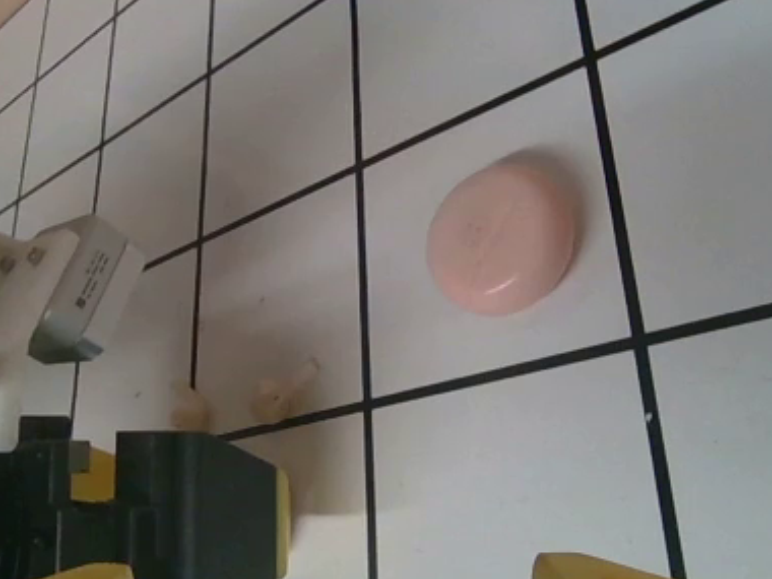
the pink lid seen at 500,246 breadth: 4.9cm
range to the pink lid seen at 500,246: 24.7cm
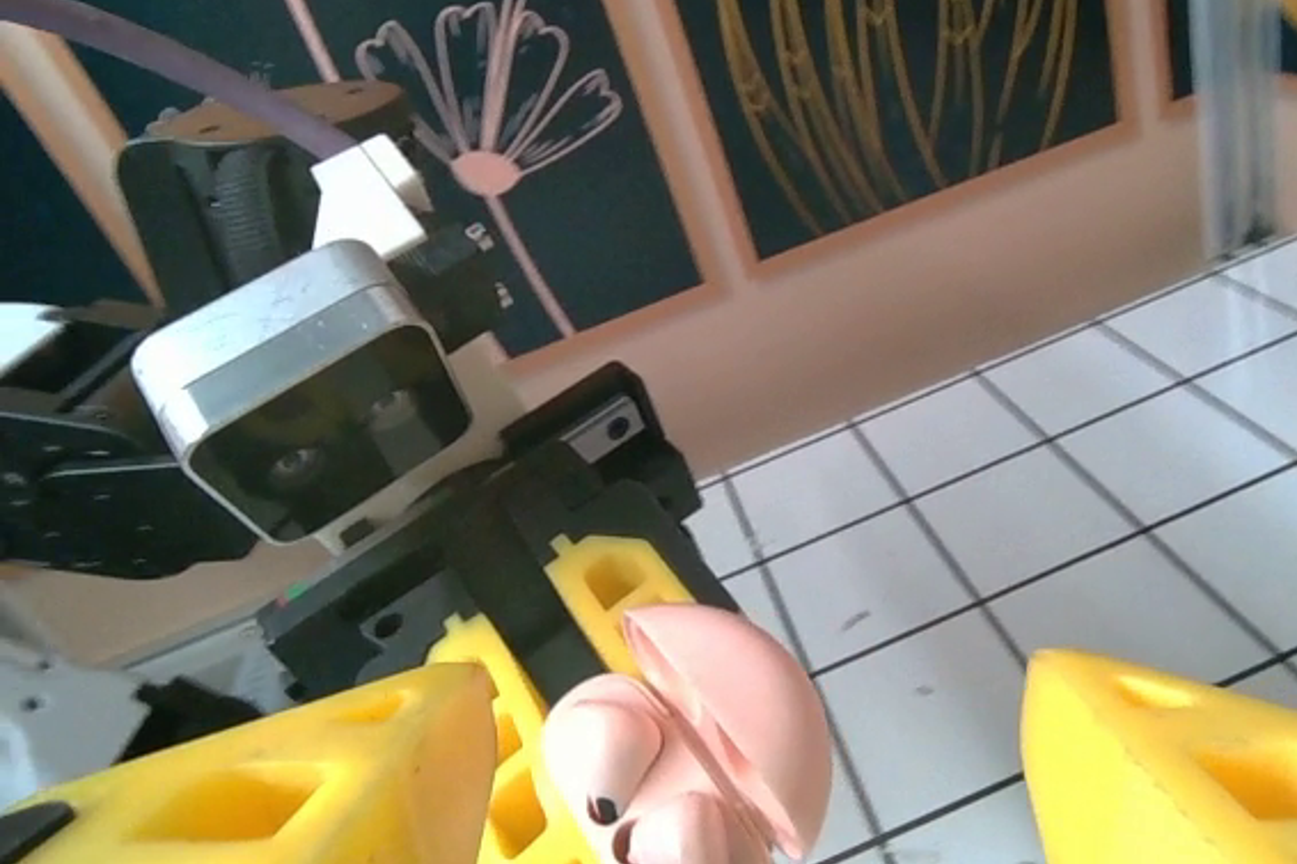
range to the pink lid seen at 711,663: 13.5cm
